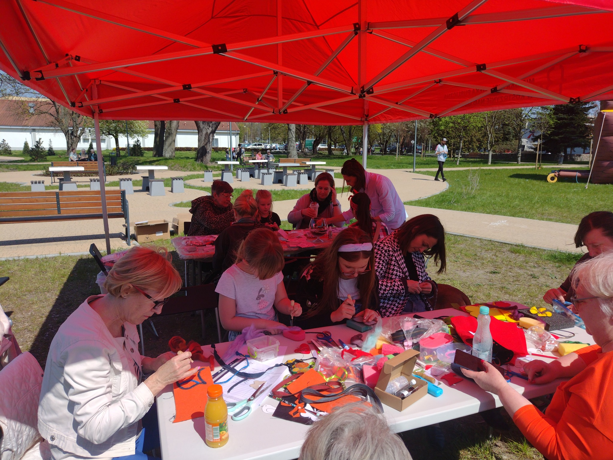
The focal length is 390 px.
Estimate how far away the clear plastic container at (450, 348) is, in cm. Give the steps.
Endpoints: (438, 359), (467, 345)
Actual span ≈ 18.2 cm
Span in the image = √((467 - 438)² + (359 - 345)²) = 32 px
Distance from the camera = focal length · actual span / span in the image = 390 · 18.2 / 32 = 221.8 cm
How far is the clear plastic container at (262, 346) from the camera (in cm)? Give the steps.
Endpoints: (246, 344), (279, 344)
Actual span ≈ 18.4 cm
Span in the image = 279 - 246 = 33 px
Distance from the camera = focal length · actual span / span in the image = 390 · 18.4 / 33 = 217.5 cm
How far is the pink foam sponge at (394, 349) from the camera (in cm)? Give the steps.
Endpoints: (381, 349), (404, 349)
Actual span ≈ 12.7 cm
Span in the image = 404 - 381 = 23 px
Distance from the camera = focal length · actual span / span in the image = 390 · 12.7 / 23 = 215.3 cm
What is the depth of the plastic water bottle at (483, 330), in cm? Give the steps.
Endpoints: (485, 306), (481, 359)
Actual span ≈ 28.6 cm
Span in the image = √((485 - 481)² + (359 - 306)²) = 53 px
Distance from the camera = focal length · actual span / span in the image = 390 · 28.6 / 53 = 210.5 cm
